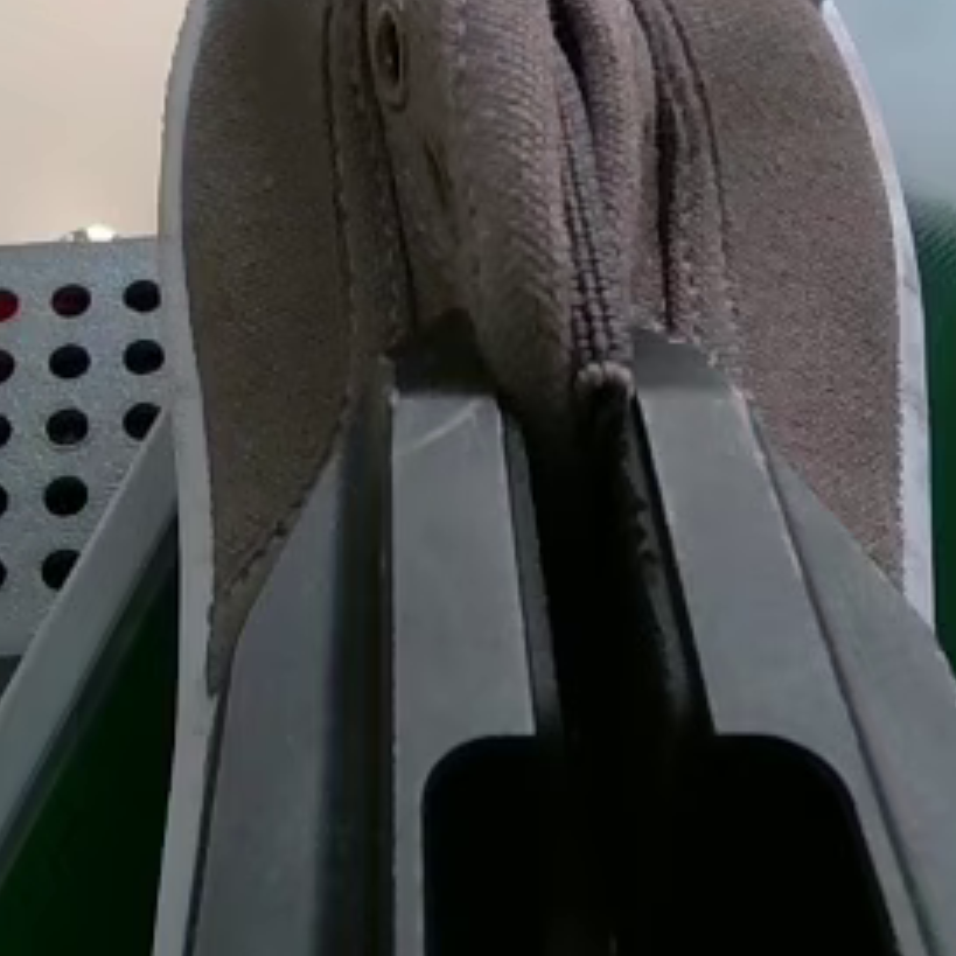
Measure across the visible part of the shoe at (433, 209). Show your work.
True size: about 6.6 cm
Opposite edges: (162, 239), (890, 161)
Size in pixels = sqrt((890 - 162)^2 + (239 - 161)^2) = 732 px
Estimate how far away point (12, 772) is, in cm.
11.9
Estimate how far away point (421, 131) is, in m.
0.104
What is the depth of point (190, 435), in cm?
11.4
